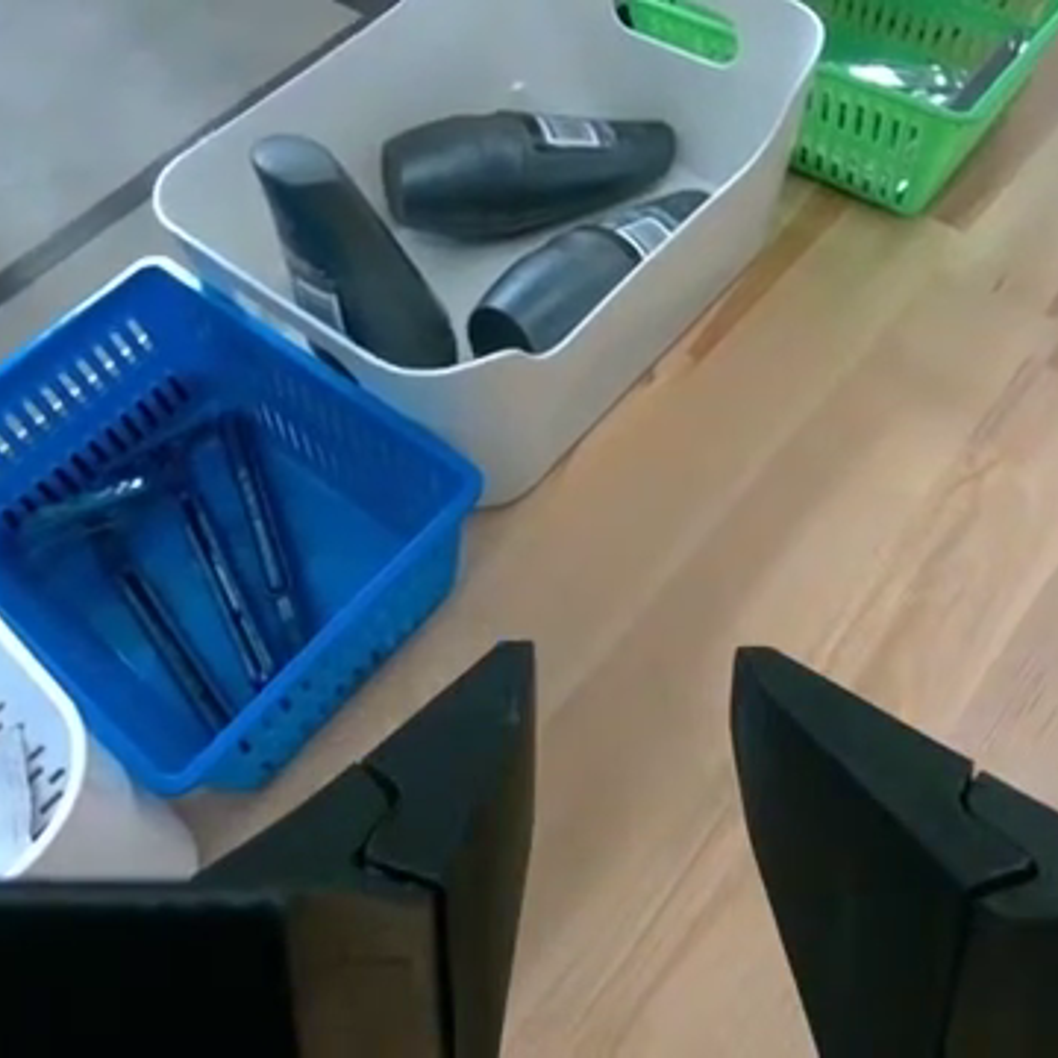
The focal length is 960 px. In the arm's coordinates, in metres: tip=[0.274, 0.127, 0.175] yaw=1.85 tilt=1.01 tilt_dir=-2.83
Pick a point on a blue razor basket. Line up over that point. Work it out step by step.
Blue razor basket: at (310, 468)
Spot straight below the gripper: (618, 1011)
Gap right in the image ≈ -0.099 m
Gap up in the image ≈ 0.166 m
Image right, in the arm's axes = (cos(yaw), sin(yaw)) = (cos(1.85), sin(1.85)) = (-0.276, 0.961)
Image up, in the arm's axes = (-sin(yaw), cos(yaw)) = (-0.961, -0.276)
Move = gap right × image right + gap up × image up = -0.099 × (-0.276, 0.961) + 0.166 × (-0.961, -0.276) = (-0.132, -0.141) m
Goal = tip + move = (0.274, 0.127) + (-0.132, -0.141) = (0.142, -0.014) m
Distance to move = √((-0.132)² + (-0.141)²) = 0.193 m
Lined up before moving (within 0.02 m)? 0.193 ≥ 0.02, so no
